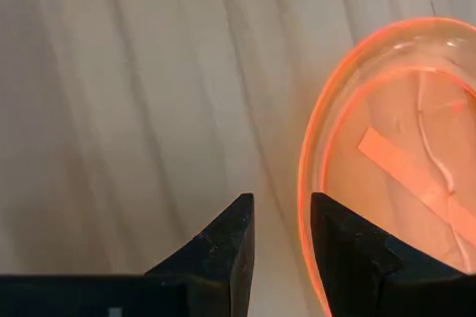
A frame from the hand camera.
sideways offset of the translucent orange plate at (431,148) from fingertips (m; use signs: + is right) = 0.078
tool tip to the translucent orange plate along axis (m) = 0.057
